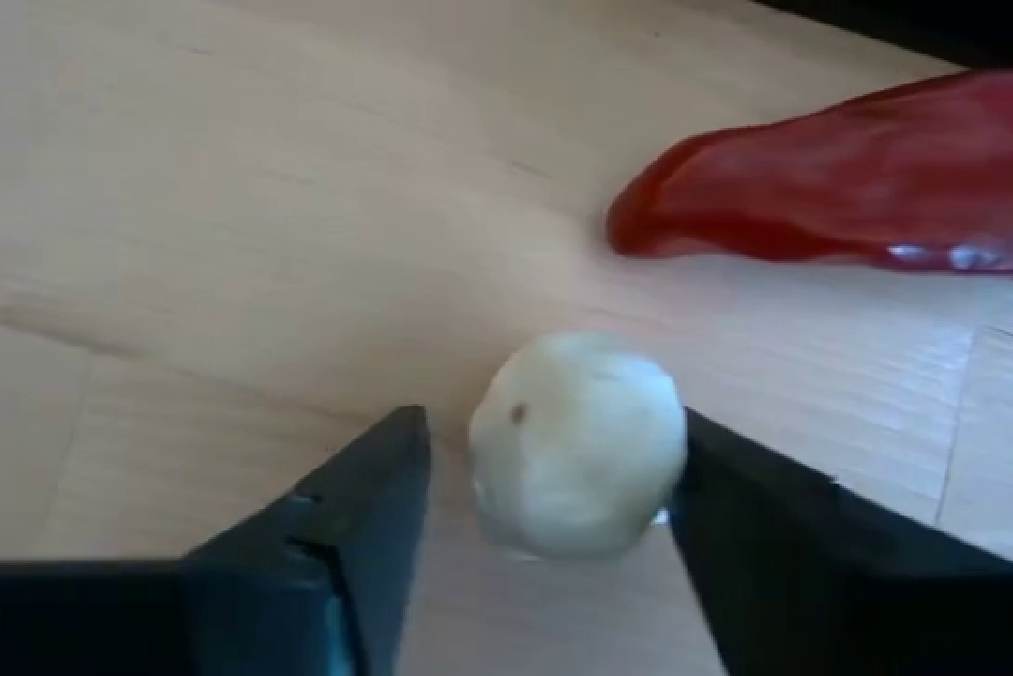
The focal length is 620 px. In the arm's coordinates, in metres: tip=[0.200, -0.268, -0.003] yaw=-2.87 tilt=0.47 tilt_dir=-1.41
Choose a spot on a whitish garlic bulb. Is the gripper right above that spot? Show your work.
Whitish garlic bulb: pixel (576, 447)
Going straight down, the gripper lands at: (535, 441)
Error right in the image ≈ 0.002 m
Error up in the image ≈ -0.001 m
Image right, in the arm's axes = (cos(yaw), sin(yaw)) = (cos(-2.87), sin(-2.87)) = (-0.963, -0.268)
Image up, in the arm's axes = (-sin(yaw), cos(yaw)) = (0.268, -0.963)
Move = error right × image right + error up × image up = 0.002 × (-0.963, -0.268) + (-0.001) × (0.268, -0.963) = (-0.002, 0.000) m
New position = tip + move = (0.200, -0.268) + (-0.002, 0.000) = (0.198, -0.268) m
Length of the move = √((-0.002)² + 0.000²) = 0.002 m
Lined up (within 0.02 m)? 0.002 < 0.02, so yes
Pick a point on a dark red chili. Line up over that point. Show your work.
Dark red chili: pixel (854, 179)
Going straight down, the gripper lands at: (535, 441)
Error right in the image ≈ 0.049 m
Error up in the image ≈ 0.041 m
Image right, in the arm's axes = (cos(yaw), sin(yaw)) = (cos(-2.87), sin(-2.87)) = (-0.963, -0.268)
Image up, in the arm's axes = (-sin(yaw), cos(yaw)) = (0.268, -0.963)
Move = error right × image right + error up × image up = 0.049 × (-0.963, -0.268) + 0.041 × (0.268, -0.963) = (-0.036, -0.053) m
New position = tip + move = (0.200, -0.268) + (-0.036, -0.053) = (0.164, -0.321) m
Length of the move = √((-0.036)² + (-0.053)²) = 0.064 m
Lined up before the move (within 0.02 m)? 0.064 ≥ 0.02, so no
